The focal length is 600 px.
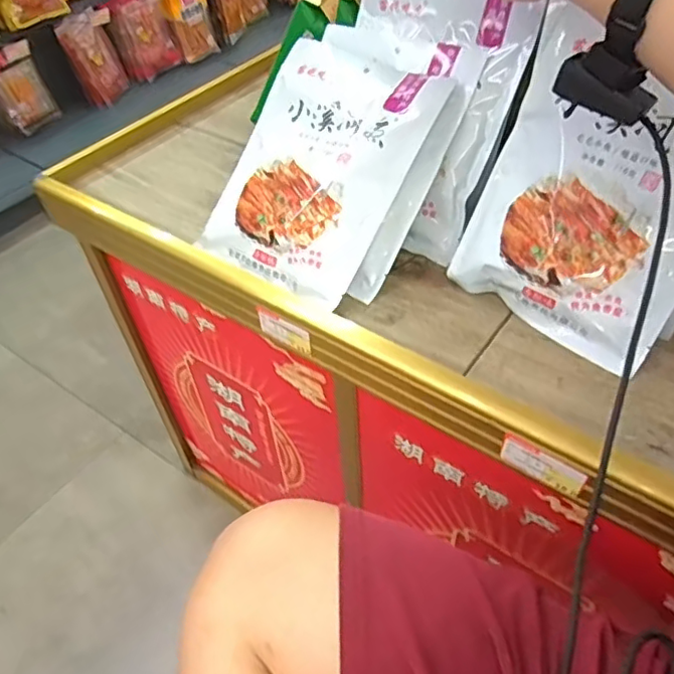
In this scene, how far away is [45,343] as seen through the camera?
1564mm

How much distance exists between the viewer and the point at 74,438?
4.434 ft

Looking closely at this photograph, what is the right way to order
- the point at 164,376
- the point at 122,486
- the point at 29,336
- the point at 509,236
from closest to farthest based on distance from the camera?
the point at 509,236 → the point at 164,376 → the point at 122,486 → the point at 29,336

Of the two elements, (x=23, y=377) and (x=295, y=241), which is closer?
(x=295, y=241)

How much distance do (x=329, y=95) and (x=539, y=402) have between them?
393 millimetres

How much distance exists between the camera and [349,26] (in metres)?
0.687

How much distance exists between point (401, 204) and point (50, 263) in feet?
4.763

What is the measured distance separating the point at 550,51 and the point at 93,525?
45.42 inches

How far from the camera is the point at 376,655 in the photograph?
1.344ft

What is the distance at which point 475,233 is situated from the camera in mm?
599

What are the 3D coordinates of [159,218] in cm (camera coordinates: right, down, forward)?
(-21.8, -14.5, 73.9)

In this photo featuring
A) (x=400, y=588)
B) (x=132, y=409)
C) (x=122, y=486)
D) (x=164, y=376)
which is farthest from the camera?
(x=132, y=409)

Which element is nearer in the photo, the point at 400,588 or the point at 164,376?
the point at 400,588

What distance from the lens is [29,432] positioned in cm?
136.5

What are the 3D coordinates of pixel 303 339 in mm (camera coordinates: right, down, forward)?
(-34, 3, 602)

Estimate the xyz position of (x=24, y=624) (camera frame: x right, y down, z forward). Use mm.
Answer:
(-567, 521, 1090)

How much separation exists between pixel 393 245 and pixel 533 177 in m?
0.151

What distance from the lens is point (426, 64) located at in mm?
643

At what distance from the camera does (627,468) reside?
448 mm

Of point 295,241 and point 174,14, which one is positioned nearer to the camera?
point 295,241

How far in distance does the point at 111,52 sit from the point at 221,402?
65.10 inches

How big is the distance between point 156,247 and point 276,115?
0.659 ft

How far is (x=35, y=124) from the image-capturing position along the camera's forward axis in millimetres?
1902
